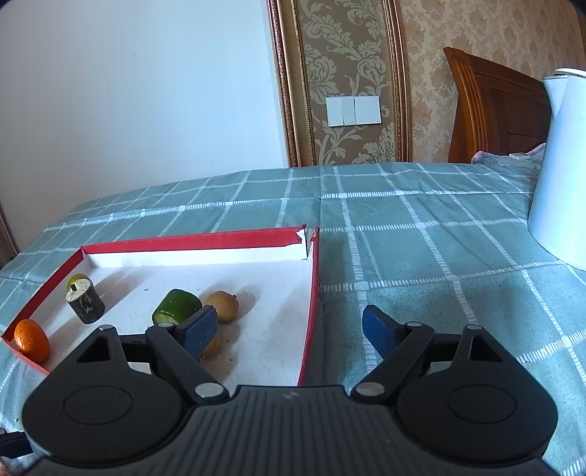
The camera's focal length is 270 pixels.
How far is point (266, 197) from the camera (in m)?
0.431
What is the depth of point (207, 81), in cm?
67.5
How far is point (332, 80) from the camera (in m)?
0.664
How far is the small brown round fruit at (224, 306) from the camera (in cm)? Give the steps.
Real span ≈ 2.6 cm
Edge pixels: (214, 292), (234, 319)
Apparent span = √((234 - 214)² + (319 - 292)²) = 34 px
Distance from the camera = focal length · real span / apparent span = 270 · 2.6 / 34 = 20.6 cm
